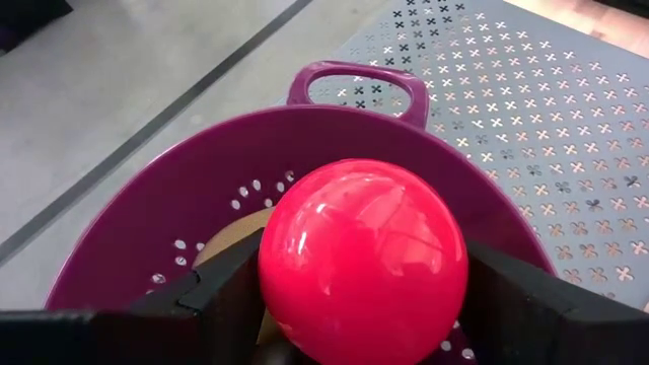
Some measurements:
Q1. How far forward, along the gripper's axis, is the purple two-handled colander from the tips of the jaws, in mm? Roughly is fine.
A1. 15 millimetres

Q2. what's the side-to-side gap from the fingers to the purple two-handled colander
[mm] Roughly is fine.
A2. Left: 77 millimetres

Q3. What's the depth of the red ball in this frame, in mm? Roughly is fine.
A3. 69 millimetres

